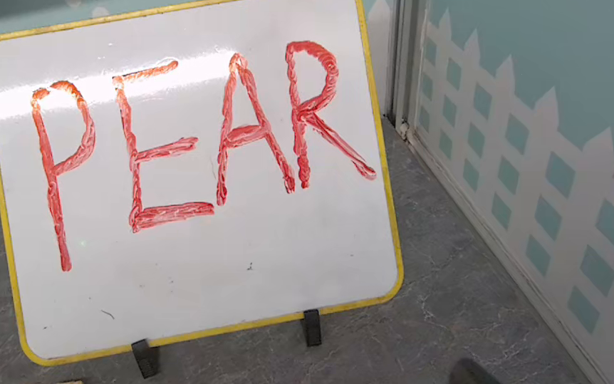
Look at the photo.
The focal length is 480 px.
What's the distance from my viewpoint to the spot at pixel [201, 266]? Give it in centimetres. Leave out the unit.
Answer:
43.8
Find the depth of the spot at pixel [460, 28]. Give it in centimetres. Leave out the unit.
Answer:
58.7
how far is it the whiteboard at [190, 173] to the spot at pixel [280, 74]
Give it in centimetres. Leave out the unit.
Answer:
11.8
